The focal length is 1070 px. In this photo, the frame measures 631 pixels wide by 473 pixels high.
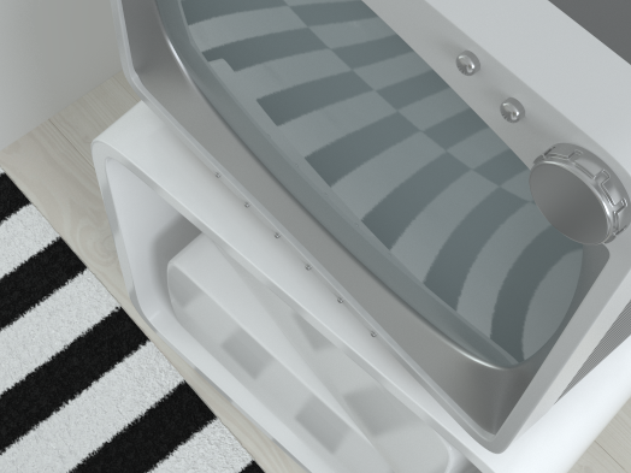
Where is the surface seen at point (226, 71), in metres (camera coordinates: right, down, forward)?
(-0.06, -0.11, 0.72)

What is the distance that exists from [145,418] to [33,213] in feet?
1.05

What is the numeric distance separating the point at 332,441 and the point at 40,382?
409 millimetres

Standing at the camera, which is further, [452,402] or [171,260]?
[171,260]

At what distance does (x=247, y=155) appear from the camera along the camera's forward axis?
0.81 meters

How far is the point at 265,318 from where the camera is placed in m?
1.02

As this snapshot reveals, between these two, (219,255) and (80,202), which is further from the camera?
(80,202)

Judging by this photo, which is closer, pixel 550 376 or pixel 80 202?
pixel 550 376

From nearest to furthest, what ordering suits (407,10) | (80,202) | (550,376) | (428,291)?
(407,10) < (550,376) < (428,291) < (80,202)

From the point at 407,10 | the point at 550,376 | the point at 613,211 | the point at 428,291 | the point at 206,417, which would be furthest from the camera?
the point at 206,417

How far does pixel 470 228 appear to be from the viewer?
593 mm

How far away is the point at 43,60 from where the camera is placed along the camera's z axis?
1.34m

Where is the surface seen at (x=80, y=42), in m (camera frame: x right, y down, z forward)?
(-0.31, -0.25, 1.37)

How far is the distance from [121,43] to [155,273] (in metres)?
0.39

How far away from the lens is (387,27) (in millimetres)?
543

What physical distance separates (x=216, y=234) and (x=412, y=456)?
0.24 meters

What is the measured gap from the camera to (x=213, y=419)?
1.25 meters

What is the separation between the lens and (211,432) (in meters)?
1.24

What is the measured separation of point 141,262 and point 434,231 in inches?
21.4

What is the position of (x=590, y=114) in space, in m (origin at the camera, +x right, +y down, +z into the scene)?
(0.11, -0.05, 0.44)

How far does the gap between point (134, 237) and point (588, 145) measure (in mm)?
679

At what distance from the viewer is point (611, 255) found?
48cm

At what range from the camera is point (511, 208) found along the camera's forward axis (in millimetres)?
554
